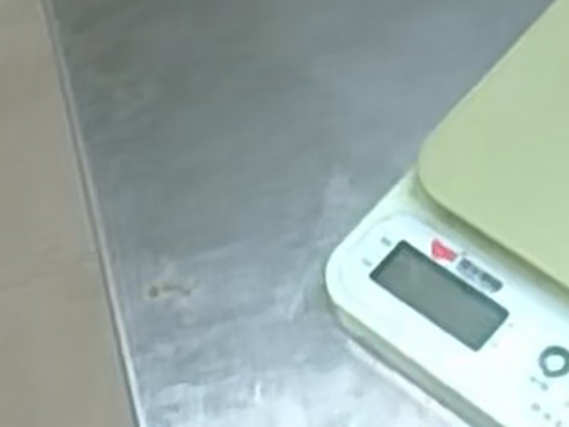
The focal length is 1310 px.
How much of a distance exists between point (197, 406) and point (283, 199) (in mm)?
94

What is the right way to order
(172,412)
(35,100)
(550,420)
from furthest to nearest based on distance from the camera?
1. (35,100)
2. (172,412)
3. (550,420)

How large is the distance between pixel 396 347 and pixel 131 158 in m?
0.153

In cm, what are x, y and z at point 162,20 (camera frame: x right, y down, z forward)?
(-5.6, -8.8, 60.4)

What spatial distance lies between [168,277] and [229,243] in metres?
0.028

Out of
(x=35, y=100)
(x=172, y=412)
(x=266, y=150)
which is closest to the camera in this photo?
(x=172, y=412)

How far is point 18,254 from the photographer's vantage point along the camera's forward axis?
1604mm

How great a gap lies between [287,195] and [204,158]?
1.68 inches

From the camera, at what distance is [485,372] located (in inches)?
18.53

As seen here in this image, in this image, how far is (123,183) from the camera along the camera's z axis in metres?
0.560

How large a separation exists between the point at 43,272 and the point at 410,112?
1093 mm

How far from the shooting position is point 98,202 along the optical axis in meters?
0.560

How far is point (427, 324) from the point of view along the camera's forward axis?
1.593 feet

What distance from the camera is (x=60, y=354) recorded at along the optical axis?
1565 mm

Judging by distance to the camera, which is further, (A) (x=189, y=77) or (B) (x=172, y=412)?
(A) (x=189, y=77)

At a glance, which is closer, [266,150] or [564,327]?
[564,327]

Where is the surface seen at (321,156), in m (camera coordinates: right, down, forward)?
(0.016, -0.024, 0.549)

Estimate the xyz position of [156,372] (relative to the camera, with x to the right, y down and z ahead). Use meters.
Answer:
(-0.049, 0.061, 0.511)

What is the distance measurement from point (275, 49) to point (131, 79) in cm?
6.5

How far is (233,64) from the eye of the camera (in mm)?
590

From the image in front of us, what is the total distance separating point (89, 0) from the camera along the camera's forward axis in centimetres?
61.1

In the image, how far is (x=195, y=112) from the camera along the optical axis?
1.879ft

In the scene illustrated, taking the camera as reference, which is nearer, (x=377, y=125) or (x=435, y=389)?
(x=435, y=389)
